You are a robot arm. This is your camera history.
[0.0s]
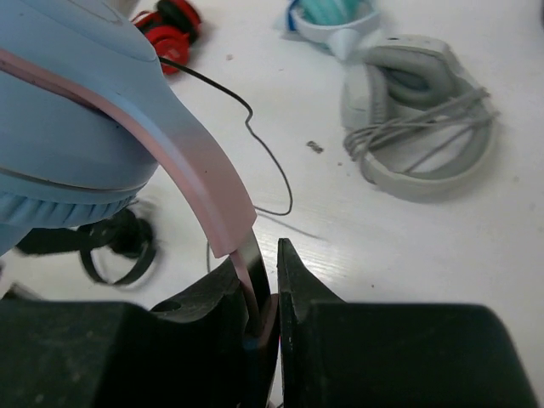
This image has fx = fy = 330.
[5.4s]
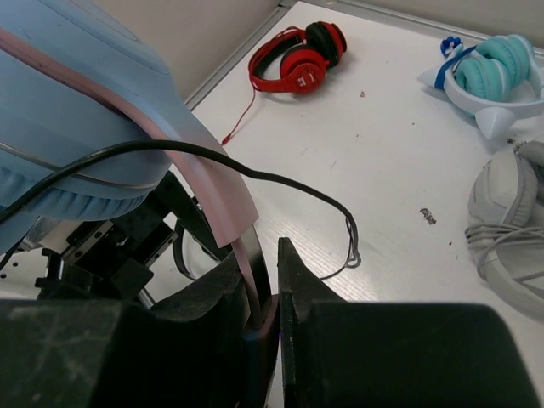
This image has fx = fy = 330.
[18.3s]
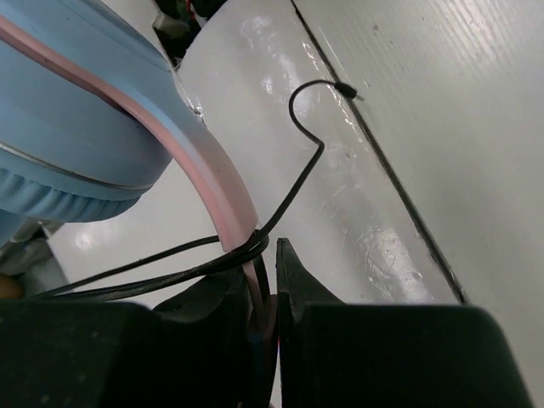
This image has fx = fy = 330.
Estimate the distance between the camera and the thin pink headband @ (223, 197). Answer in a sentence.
The scene depth at the thin pink headband @ (223, 197) is 0.095 metres.

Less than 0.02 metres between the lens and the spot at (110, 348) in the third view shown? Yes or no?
No

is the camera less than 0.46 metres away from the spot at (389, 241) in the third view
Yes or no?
Yes

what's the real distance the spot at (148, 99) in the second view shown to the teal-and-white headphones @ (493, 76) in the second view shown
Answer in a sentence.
Measured point to point, the spot at (148, 99) in the second view shown and the teal-and-white headphones @ (493, 76) in the second view shown are 0.528 metres apart.

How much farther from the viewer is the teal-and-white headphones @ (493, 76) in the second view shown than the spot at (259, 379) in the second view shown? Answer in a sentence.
Behind the spot at (259, 379) in the second view shown, at a greater camera distance, sits the teal-and-white headphones @ (493, 76) in the second view shown, by 0.368 metres.

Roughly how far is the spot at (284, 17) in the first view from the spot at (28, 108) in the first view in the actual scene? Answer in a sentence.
The straight-line distance between the spot at (284, 17) in the first view and the spot at (28, 108) in the first view is 0.571 metres.

